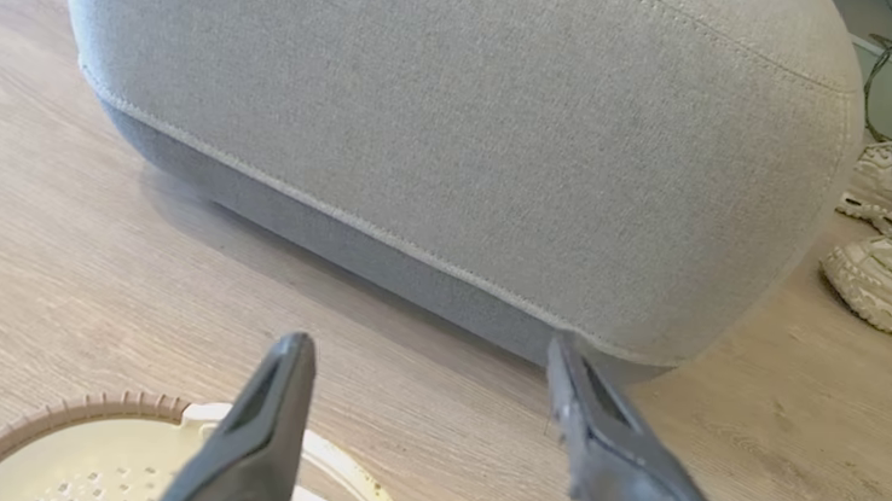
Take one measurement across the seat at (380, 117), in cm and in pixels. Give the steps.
True size ≈ 54.9 cm
Edge pixels: (109, 117), (861, 117)
Size in the image = 861 − 109 = 752 px
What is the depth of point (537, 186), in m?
0.392
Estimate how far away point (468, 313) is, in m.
0.494
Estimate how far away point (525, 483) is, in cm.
48.4
